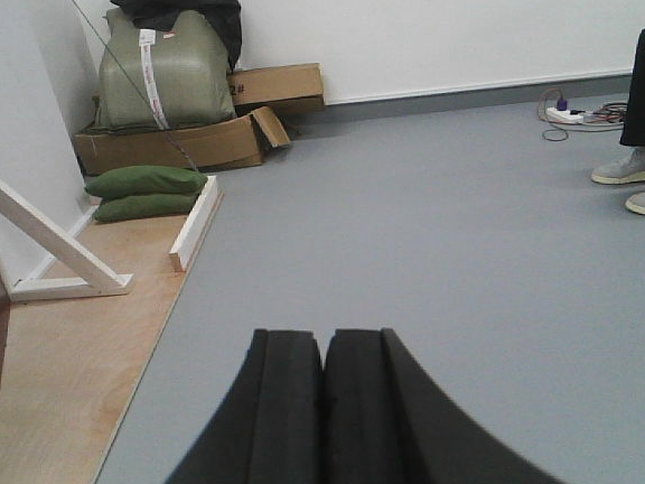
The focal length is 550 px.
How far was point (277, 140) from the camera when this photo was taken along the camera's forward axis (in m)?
2.69

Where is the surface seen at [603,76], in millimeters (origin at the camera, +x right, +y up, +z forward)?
(1484, 877, 2931)

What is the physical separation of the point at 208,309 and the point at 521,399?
0.92 meters

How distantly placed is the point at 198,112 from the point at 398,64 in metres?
1.13

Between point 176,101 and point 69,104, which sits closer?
point 176,101

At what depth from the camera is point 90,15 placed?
2913 mm

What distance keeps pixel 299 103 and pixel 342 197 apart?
30.08 inches

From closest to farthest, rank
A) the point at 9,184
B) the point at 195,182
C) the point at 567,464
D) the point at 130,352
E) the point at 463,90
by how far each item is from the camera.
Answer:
the point at 567,464 < the point at 130,352 < the point at 9,184 < the point at 195,182 < the point at 463,90

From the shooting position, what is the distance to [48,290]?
182.0 cm

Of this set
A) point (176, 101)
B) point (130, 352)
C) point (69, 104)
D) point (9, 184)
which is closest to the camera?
point (130, 352)

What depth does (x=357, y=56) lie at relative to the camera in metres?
2.94

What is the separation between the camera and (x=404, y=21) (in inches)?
111.85

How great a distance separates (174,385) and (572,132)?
6.968 feet

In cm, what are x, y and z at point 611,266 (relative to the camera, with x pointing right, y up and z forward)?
(85.3, -7.0, 165.1)

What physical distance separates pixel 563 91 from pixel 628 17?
453 mm

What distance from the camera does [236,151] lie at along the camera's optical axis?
2.63 meters

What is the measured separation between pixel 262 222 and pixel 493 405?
3.866ft

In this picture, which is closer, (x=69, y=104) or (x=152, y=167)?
(x=152, y=167)

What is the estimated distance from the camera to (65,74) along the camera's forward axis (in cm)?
274.1

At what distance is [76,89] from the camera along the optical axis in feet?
9.28

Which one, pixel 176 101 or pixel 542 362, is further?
pixel 176 101

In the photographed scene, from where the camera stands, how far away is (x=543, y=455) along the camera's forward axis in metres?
1.13

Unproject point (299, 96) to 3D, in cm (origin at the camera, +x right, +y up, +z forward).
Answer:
(-11.5, 72.5, 274.7)
